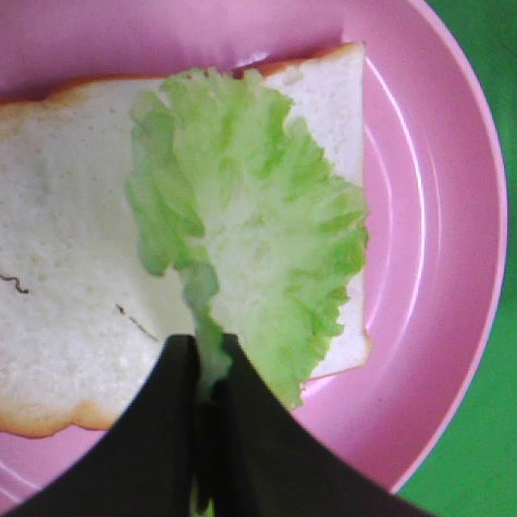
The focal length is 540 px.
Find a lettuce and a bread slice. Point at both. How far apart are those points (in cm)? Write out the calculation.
Lettuce: pixel (269, 250), depth ≈ 16.0 cm
Bread slice: pixel (53, 321), depth ≈ 14.7 cm
Offset in the image plane ≈ 6.4 cm
Depth offset = 16.0 - 14.7 = 1.3 cm
Distance = √(offset in the image plane² + depth offset²) = √(6.4² + 1.3²) = 6.5 cm
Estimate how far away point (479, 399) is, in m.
0.252
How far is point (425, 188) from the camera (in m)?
0.200
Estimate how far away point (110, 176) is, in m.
0.144
